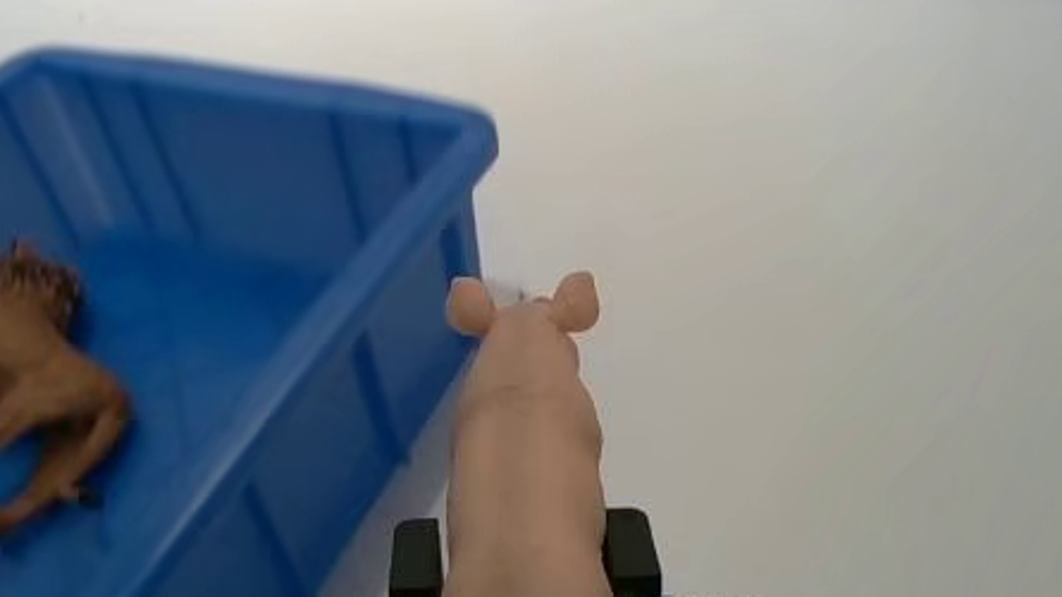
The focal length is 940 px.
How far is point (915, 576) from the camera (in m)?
0.223
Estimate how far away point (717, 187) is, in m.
0.340
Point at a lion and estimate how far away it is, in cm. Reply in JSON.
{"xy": [5, 373], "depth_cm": 26.3}
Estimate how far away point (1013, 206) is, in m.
0.314
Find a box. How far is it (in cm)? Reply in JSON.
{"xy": [289, 91], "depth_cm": 27.9}
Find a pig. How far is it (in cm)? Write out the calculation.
Position in the image: (519, 428)
Endpoints: (447, 503), (604, 503)
Apparent size = 604 - 447 = 157 px
Physical size ≈ 2.7 cm
Distance from the camera = focal length × physical size / apparent size = 940 × 2.7 / 157 = 16.2 cm
